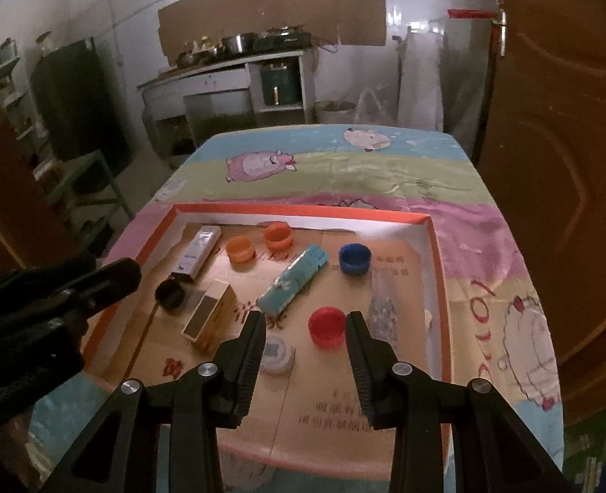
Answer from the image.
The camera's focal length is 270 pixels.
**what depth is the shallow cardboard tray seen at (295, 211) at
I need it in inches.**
11.0 inches

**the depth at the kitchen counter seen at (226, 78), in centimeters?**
135.1 centimeters

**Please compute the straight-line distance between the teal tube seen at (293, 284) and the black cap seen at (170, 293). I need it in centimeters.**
11.9 centimeters

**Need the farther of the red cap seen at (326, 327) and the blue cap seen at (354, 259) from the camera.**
The blue cap

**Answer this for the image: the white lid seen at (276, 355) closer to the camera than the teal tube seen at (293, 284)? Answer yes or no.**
Yes

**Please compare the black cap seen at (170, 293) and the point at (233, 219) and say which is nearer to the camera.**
The black cap seen at (170, 293)

